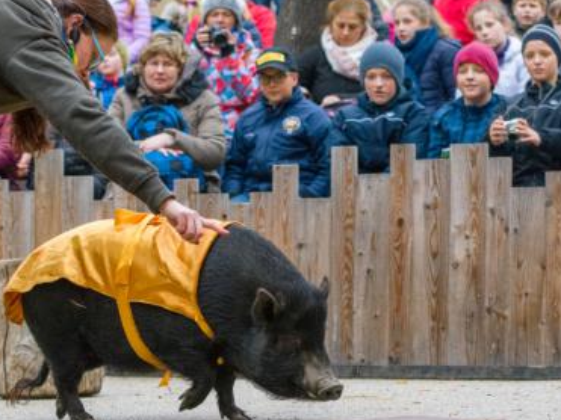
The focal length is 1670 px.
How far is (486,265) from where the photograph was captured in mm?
9097

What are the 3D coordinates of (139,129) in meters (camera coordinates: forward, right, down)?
(10.40, -0.88, -0.51)

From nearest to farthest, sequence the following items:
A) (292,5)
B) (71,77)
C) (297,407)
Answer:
(71,77) → (297,407) → (292,5)

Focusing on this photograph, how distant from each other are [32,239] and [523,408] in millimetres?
3844

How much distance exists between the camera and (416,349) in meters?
9.22

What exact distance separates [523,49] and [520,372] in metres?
2.07

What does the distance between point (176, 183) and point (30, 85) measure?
12.7 feet

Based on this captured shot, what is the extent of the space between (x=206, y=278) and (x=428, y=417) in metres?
1.07

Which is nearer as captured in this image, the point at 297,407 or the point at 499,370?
the point at 297,407

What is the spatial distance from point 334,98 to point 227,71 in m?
0.84

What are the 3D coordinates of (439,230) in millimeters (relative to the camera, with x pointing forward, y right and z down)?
(9197, 871, 112)

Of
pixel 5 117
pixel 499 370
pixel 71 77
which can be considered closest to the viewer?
pixel 71 77

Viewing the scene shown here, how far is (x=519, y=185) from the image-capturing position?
9.51 m

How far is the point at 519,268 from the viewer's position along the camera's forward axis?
9.04 metres

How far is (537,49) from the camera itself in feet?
32.2

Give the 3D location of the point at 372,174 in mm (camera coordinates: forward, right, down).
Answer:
(9472, 522, -201)

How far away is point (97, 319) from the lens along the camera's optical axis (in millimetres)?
6883

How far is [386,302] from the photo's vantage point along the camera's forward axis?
30.5ft

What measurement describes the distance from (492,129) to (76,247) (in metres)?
3.32

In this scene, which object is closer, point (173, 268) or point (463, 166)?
point (173, 268)

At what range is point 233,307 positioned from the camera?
21.7 feet

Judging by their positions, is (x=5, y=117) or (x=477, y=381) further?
(x=5, y=117)

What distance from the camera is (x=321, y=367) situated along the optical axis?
666cm
